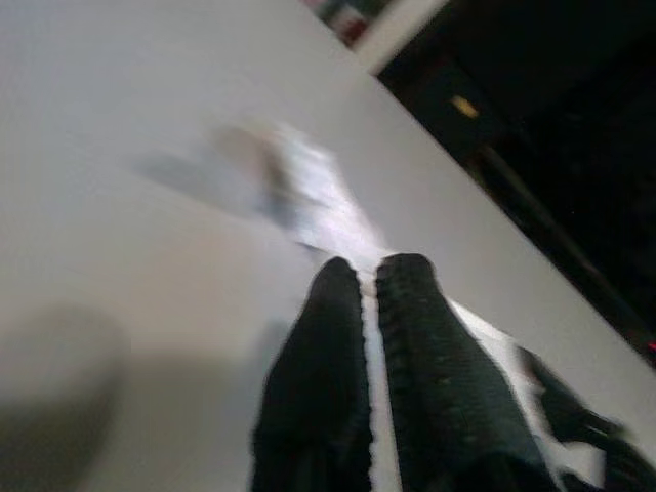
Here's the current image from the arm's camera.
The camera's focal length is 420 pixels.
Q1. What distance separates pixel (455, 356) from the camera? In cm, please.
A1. about 6.3 cm

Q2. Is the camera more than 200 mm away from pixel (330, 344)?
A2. no

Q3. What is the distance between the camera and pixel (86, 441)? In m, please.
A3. about 0.085 m

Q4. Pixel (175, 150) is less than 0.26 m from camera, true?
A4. yes

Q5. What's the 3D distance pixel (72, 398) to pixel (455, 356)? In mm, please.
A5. about 80 mm

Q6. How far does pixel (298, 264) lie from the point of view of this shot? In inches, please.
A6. about 6.8 in

